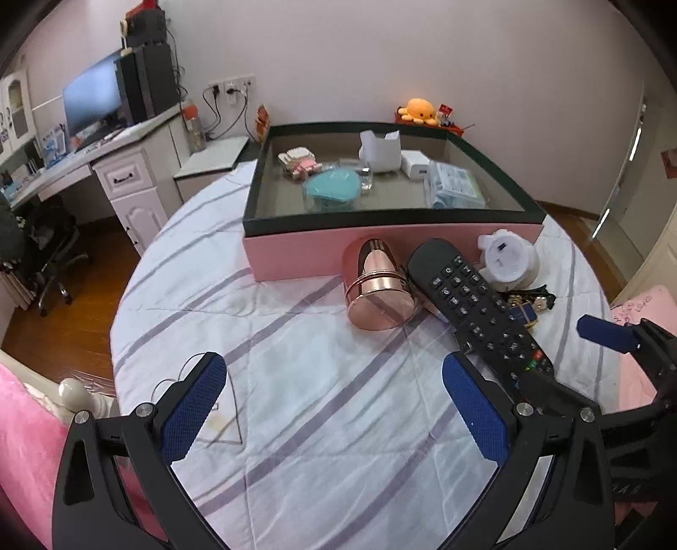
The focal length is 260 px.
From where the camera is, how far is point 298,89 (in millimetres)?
1066

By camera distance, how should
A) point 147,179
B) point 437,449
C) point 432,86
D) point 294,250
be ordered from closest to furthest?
point 437,449, point 294,250, point 147,179, point 432,86

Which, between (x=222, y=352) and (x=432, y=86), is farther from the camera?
(x=432, y=86)

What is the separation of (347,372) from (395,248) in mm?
98

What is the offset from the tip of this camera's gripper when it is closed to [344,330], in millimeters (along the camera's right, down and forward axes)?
(8, 1, 46)

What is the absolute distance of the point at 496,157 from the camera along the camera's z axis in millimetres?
1388

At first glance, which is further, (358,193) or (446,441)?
(358,193)

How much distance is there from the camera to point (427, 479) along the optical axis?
108mm

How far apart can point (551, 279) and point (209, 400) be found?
312 millimetres

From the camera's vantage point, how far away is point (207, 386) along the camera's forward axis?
90 mm

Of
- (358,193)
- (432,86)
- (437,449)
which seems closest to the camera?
(437,449)

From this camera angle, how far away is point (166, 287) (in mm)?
196

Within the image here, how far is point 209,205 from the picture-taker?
0.278 m

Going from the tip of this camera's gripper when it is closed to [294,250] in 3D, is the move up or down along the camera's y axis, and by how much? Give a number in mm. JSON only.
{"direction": "up", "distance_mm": 56}

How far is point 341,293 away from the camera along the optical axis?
7.78 inches

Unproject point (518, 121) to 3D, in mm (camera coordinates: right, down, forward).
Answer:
(1232, -1044, 1155)

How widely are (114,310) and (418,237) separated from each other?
4.765ft

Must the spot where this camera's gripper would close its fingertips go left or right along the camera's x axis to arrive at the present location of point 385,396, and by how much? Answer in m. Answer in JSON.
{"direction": "right", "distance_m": 0.032}

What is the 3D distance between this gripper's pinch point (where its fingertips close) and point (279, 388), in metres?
0.048

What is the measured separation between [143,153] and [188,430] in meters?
1.083

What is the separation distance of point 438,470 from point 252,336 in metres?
0.148

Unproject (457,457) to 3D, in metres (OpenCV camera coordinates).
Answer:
(0.075, 0.106, 0.115)

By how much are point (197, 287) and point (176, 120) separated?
1.220 meters

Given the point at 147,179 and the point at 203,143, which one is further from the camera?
the point at 203,143

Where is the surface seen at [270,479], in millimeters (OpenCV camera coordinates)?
(-34, 110, 110)

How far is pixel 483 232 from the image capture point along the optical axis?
194mm

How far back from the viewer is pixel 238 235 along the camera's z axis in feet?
0.791
